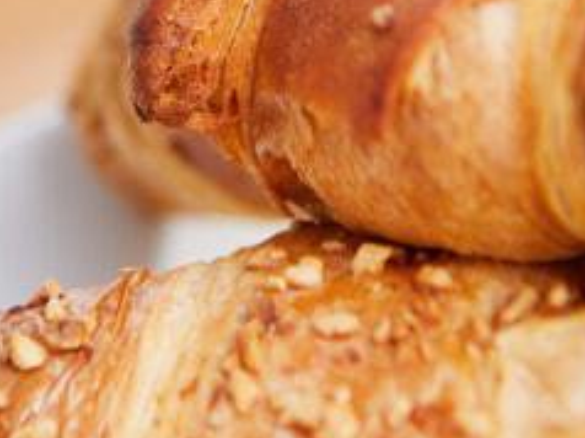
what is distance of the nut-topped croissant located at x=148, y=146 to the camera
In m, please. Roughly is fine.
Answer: 0.49
